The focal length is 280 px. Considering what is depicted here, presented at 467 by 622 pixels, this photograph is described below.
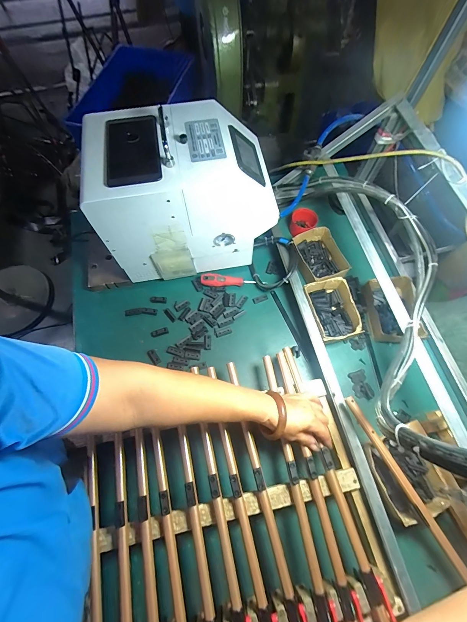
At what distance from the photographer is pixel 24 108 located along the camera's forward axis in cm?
191.7

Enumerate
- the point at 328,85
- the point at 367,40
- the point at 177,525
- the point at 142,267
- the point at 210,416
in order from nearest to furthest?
1. the point at 210,416
2. the point at 177,525
3. the point at 142,267
4. the point at 367,40
5. the point at 328,85

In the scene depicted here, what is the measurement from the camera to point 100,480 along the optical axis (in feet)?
1.84

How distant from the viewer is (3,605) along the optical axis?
0.21 m

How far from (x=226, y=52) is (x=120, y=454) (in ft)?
3.07

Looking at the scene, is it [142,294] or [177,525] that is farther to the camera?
[142,294]

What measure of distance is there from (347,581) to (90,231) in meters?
0.90

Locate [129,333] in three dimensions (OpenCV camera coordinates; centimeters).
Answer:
(-24.7, 5.3, 67.9)

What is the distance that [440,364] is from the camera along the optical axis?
615mm

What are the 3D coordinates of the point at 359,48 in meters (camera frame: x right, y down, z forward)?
(0.573, -1.196, 1.297)

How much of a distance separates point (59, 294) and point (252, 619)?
1.87 m

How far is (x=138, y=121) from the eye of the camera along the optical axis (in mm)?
534

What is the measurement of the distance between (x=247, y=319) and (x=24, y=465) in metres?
0.49

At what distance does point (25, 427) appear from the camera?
237mm

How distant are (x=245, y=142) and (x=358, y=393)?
575 mm

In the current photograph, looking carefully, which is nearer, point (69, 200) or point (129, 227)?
point (129, 227)

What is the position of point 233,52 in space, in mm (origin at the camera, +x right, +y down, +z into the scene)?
(0, -638, 703)

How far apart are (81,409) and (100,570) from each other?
0.37m

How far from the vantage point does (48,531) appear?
0.921 ft

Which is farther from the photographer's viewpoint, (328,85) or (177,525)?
(328,85)

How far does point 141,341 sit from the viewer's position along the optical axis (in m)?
0.67

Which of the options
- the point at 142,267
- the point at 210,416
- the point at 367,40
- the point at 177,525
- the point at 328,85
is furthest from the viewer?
the point at 328,85

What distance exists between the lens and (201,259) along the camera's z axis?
2.185ft
